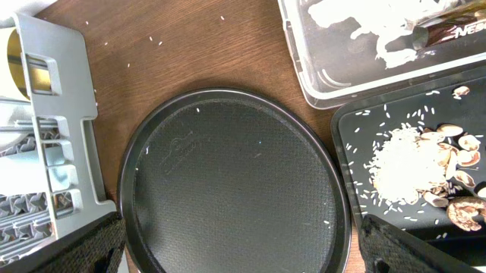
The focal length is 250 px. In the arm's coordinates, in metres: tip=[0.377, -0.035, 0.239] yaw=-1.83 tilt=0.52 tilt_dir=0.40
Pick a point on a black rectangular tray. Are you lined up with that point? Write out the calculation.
Black rectangular tray: pixel (357, 129)
Going straight down, the gripper lands at: (303, 158)
Gap right in the picture ≈ 0.064 m
Gap up in the picture ≈ 0.040 m
Picture right, in the arm's axes = (cos(yaw), sin(yaw)) = (cos(-1.83), sin(-1.83)) = (-0.256, -0.967)
Picture up, in the arm's axes = (-sin(yaw), cos(yaw)) = (0.967, -0.256)
Move = gap right * picture right + gap up * picture up = 0.064 * (-0.256, -0.967) + 0.040 * (0.967, -0.256) = (0.022, -0.072) m
Goal = tip + move = (0.377, -0.035) + (0.022, -0.072) = (0.399, -0.107) m
Length of the move = sqrt(0.022^2 + (-0.072)^2) = 0.075 m
Lined up (within 0.02 m)? 0.075 >= 0.02, so no
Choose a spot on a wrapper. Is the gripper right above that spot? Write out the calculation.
Wrapper: pixel (456, 30)
Going straight down, the gripper lands at: (303, 158)
Gap right in the picture ≈ 0.149 m
Gap up in the picture ≈ 0.137 m
Picture right, in the arm's axes = (cos(yaw), sin(yaw)) = (cos(-1.83), sin(-1.83)) = (-0.256, -0.967)
Picture up, in the arm's axes = (-sin(yaw), cos(yaw)) = (0.967, -0.256)
Move = gap right * picture right + gap up * picture up = 0.149 * (-0.256, -0.967) + 0.137 * (0.967, -0.256) = (0.094, -0.179) m
Goal = tip + move = (0.377, -0.035) + (0.094, -0.179) = (0.471, -0.214) m
Length of the move = sqrt(0.094^2 + (-0.179)^2) = 0.202 m
Lined up (within 0.02 m)? 0.202 >= 0.02, so no
